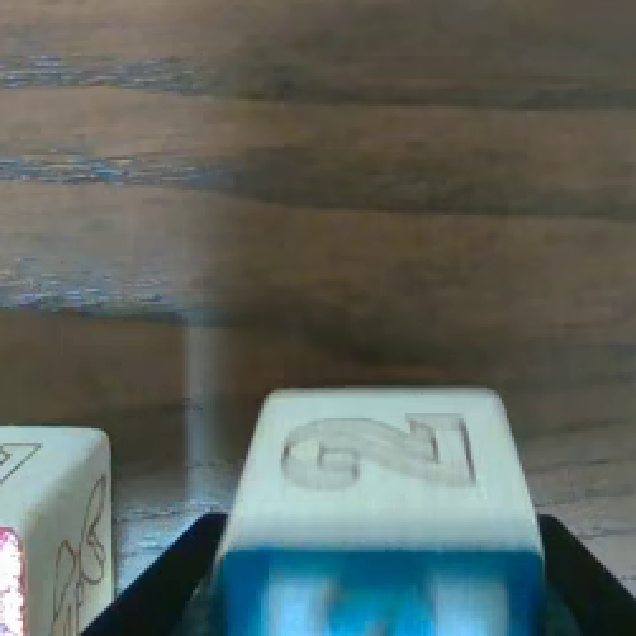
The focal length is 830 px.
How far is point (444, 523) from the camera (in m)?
0.075
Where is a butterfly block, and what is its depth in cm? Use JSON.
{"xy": [378, 578], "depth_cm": 7.1}
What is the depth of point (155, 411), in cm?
11.0
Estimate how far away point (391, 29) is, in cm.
10.5
